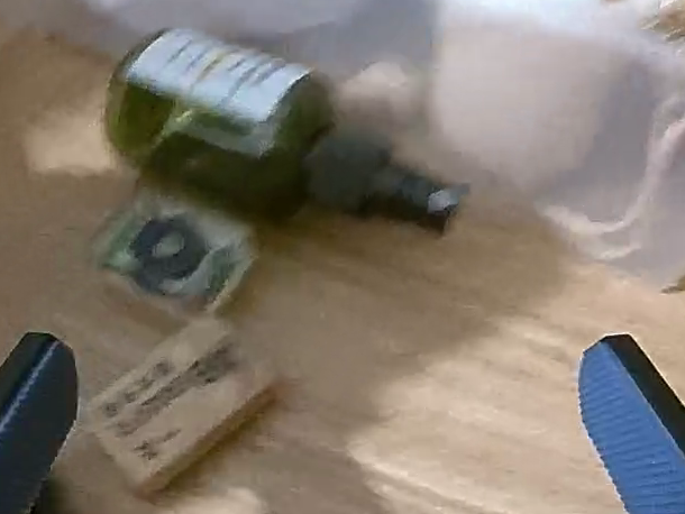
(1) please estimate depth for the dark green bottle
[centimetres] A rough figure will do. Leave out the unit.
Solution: 17
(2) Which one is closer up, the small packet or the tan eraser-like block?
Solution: tan eraser-like block
